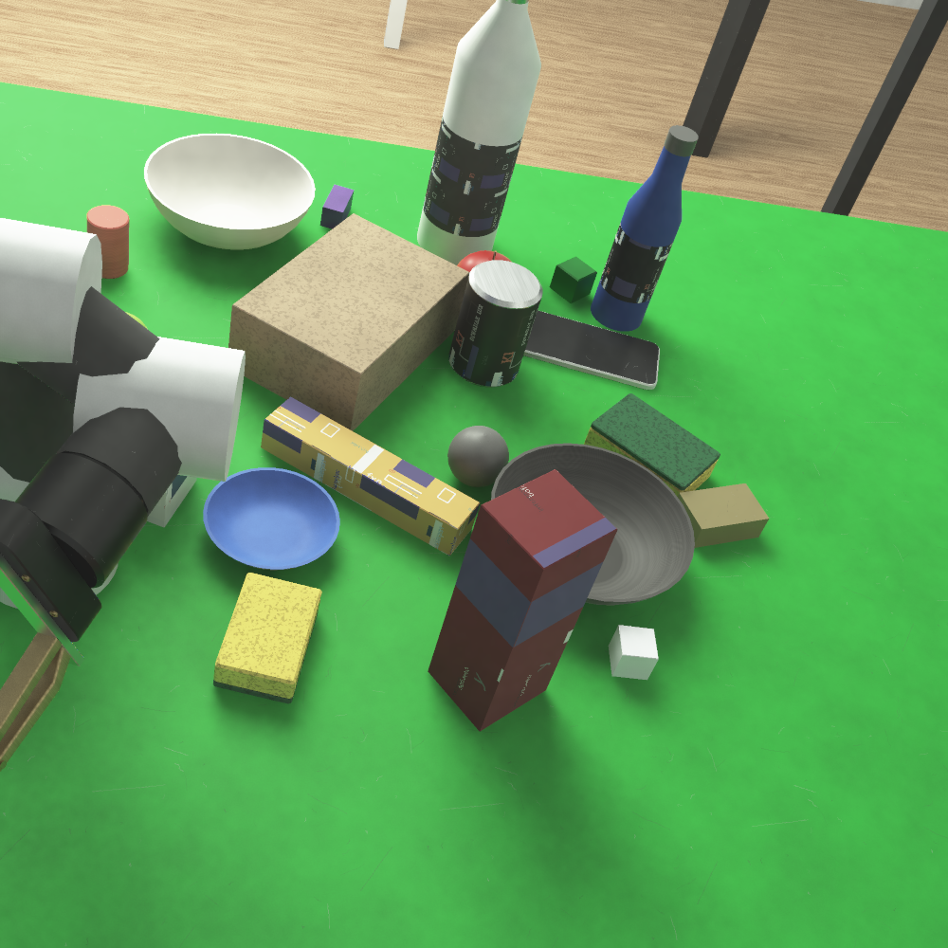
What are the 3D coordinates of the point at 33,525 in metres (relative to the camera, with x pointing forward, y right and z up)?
(0.651, -0.237, -0.028)

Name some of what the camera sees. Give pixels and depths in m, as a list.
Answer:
- bottle (645, 238): 1.256 m

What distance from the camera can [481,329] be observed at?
1.18m

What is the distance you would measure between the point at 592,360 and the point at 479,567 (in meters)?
0.48

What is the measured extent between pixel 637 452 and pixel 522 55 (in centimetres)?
41.3

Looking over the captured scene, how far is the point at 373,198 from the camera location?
1.42 m

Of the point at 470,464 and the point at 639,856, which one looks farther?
the point at 470,464

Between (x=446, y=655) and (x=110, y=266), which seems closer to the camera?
(x=446, y=655)

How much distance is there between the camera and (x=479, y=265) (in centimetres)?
118.1

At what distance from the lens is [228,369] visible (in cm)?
73.3

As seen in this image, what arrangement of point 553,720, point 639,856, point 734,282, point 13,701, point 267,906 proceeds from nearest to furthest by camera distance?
point 13,701 < point 267,906 < point 639,856 < point 553,720 < point 734,282

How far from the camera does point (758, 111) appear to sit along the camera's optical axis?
3.32 meters

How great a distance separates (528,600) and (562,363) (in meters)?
0.49

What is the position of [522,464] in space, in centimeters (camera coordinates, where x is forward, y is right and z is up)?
(110.2, 4.5, 0.9)

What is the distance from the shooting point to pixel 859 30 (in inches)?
152.46

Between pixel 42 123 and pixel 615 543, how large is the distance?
827 millimetres

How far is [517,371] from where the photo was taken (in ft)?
4.04

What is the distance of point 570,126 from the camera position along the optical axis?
3.03 metres
